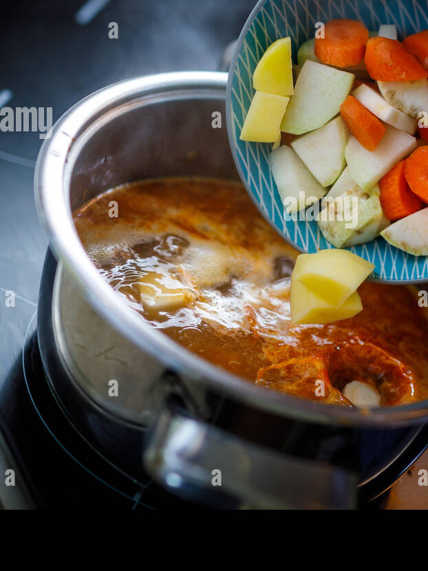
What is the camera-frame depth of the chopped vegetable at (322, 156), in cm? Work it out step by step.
Edges: (299, 136), (333, 183)
Physical span across the view ≈ 2.5 cm
Span in pixels = sqrt((333 - 299)^2 + (183 - 136)^2) = 58 px
Focal length ≈ 1100 px
Depth = focal length * physical span / span in pixels = 1100 * 2.5 / 58 = 47.4 cm
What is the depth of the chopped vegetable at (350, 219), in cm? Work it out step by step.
Edges: (320, 219), (383, 219)
Physical span across the view ≈ 2.7 cm
Span in pixels = 383 - 320 = 63 px
Depth = focal length * physical span / span in pixels = 1100 * 2.7 / 63 = 47.1 cm
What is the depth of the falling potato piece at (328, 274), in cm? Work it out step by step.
Edges: (300, 254), (355, 291)
Physical span across the view ≈ 2.7 cm
Span in pixels = sqrt((355 - 300)^2 + (291 - 254)^2) = 66 px
Depth = focal length * physical span / span in pixels = 1100 * 2.7 / 66 = 45.0 cm
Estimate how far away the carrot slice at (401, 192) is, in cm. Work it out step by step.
Edges: (389, 170), (409, 215)
Physical span across the view ≈ 2.1 cm
Span in pixels = sqrt((409 - 389)^2 + (215 - 170)^2) = 49 px
Depth = focal length * physical span / span in pixels = 1100 * 2.1 / 49 = 47.1 cm
